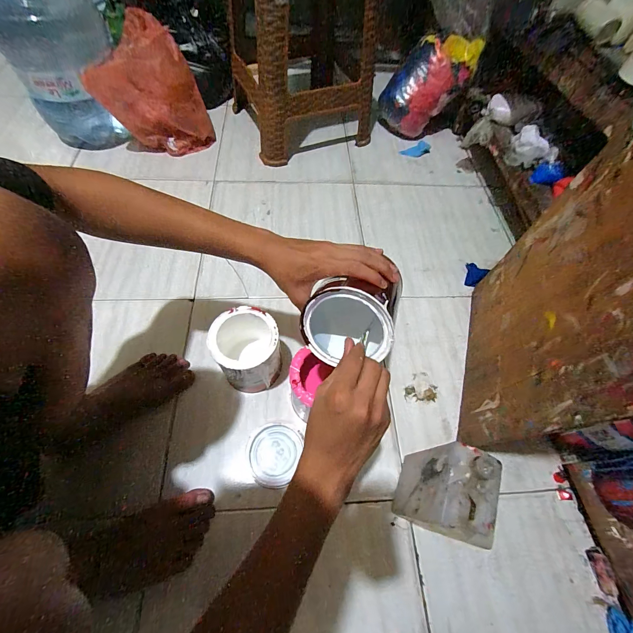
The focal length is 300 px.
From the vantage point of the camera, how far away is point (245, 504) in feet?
1.610

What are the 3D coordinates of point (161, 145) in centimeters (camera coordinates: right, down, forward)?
(-44.7, -49.4, 87.9)

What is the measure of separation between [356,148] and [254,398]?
2.746ft

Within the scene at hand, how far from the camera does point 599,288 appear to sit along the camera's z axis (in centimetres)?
34.1

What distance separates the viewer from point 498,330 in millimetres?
542

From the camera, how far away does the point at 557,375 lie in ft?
1.171

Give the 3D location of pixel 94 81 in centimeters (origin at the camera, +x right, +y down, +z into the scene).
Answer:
(-53.2, -56.2, 73.1)

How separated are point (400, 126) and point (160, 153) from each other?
75.1 cm

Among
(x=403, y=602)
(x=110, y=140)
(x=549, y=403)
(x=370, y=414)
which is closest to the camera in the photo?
(x=370, y=414)

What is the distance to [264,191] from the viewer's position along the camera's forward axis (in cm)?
85.3

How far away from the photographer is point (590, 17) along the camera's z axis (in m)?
0.605

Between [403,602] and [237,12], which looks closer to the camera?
[403,602]

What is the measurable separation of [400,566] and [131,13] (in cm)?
134.8

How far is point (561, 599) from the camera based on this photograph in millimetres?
458

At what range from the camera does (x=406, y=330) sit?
2.162 ft

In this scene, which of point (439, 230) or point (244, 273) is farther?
point (439, 230)

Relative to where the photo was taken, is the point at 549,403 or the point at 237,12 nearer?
the point at 549,403

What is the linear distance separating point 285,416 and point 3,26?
1.047 meters

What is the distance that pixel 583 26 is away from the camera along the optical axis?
618mm

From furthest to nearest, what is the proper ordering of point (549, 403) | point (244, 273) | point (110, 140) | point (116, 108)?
point (110, 140) → point (116, 108) → point (244, 273) → point (549, 403)

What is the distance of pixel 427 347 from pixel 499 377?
0.174 metres

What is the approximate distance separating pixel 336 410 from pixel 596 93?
763 mm

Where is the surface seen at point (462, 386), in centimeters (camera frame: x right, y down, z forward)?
(28.6, 13.7, 59.7)
